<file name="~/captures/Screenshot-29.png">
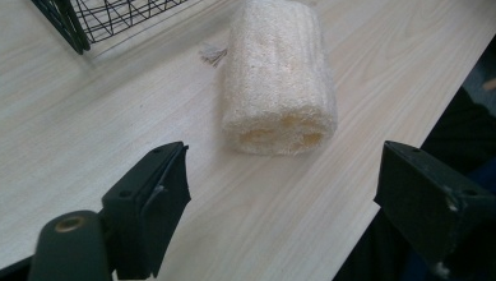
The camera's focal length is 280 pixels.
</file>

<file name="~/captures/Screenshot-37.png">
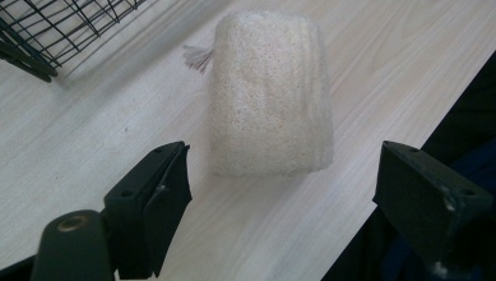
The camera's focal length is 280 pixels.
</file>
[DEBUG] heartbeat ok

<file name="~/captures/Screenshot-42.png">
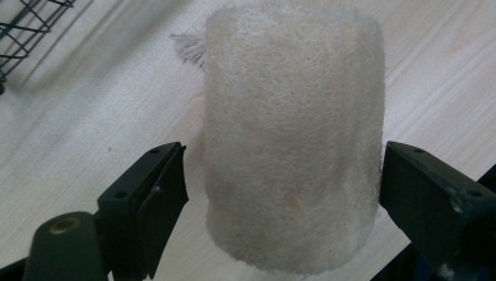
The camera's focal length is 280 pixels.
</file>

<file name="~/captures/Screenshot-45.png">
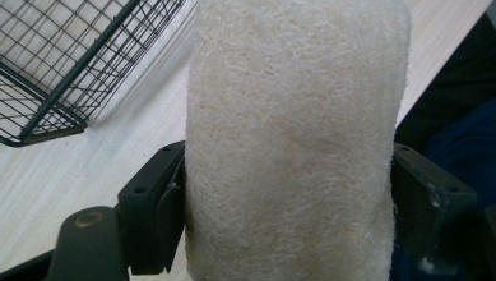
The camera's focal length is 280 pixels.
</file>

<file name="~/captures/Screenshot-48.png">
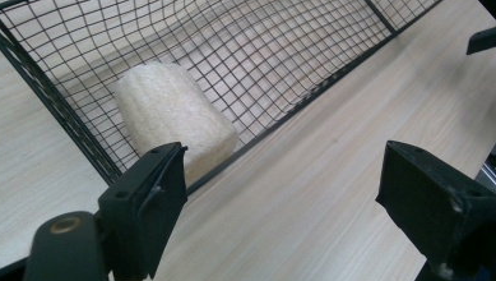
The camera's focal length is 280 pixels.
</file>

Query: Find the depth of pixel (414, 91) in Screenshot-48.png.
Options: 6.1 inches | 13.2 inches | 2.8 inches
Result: 13.2 inches
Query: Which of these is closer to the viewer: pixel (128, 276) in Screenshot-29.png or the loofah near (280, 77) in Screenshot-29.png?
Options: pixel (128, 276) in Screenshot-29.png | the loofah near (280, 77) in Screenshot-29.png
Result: pixel (128, 276) in Screenshot-29.png
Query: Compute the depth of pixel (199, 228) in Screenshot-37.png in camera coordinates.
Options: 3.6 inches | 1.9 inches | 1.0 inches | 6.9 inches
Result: 6.9 inches
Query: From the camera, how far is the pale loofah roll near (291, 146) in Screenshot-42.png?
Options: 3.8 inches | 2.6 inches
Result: 2.6 inches
